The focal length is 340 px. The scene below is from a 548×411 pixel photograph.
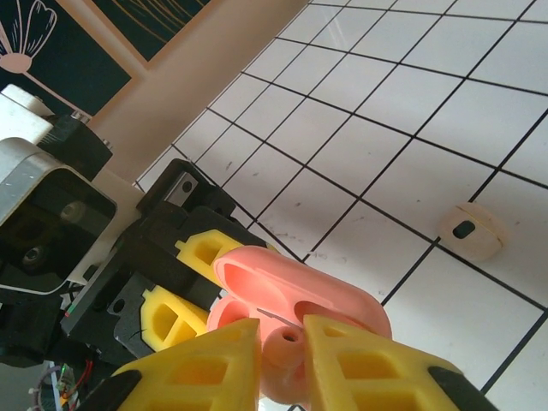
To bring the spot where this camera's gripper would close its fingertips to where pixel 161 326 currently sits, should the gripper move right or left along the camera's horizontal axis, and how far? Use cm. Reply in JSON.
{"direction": "left", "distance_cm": 4.6}

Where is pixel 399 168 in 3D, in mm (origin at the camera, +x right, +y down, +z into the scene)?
(145, -47, 390)

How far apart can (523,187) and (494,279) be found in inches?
3.81

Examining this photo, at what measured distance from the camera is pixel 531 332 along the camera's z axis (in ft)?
0.85

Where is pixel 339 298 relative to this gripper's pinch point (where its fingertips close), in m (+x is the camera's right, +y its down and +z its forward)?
(0.016, -0.010, 0.000)

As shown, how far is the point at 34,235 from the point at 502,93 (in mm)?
448

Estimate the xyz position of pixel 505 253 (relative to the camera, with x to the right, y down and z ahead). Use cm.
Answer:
(20.4, 3.9, 29.5)

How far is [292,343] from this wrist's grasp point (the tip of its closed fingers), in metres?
0.005

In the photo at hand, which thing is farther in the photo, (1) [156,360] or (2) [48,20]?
(2) [48,20]

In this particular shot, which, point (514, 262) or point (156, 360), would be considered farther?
point (514, 262)

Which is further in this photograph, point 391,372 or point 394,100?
point 394,100

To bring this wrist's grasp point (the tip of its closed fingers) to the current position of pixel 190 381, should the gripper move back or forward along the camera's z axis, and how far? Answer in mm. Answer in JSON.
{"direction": "back", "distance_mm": 22}

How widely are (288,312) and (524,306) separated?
260 mm

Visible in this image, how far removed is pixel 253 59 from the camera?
2.227 feet

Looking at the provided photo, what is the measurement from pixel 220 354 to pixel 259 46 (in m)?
0.73

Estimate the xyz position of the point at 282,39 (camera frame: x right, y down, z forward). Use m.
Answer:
(0.018, -0.334, 0.665)

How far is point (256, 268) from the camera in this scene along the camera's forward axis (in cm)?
10.4

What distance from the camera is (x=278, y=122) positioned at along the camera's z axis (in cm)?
53.9

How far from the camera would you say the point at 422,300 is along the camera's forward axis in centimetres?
30.8

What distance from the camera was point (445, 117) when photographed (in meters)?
0.40

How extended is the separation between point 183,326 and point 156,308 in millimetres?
14

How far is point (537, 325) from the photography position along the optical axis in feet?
0.85

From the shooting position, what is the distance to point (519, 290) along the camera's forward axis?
276 mm

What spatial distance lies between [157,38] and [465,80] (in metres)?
0.53

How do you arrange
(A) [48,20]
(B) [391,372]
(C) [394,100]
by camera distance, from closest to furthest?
(B) [391,372]
(C) [394,100]
(A) [48,20]

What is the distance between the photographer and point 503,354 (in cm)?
26.1

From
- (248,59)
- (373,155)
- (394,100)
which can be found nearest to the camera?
(373,155)
